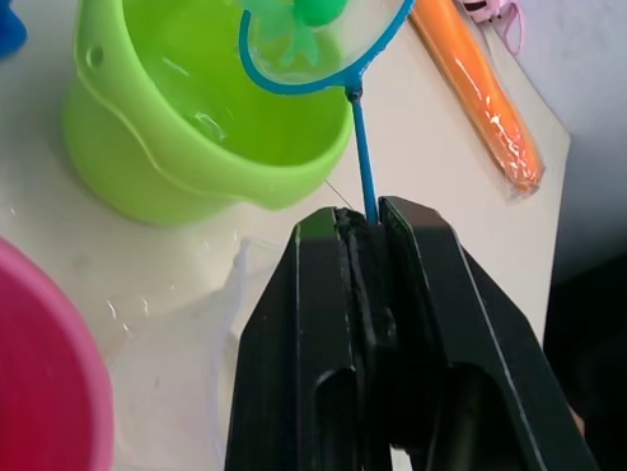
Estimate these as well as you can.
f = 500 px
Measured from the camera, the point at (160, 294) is 236 mm away.
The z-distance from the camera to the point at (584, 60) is 657 mm.
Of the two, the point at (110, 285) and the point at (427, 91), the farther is the point at (427, 91).
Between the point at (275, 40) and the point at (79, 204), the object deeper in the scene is the point at (79, 204).
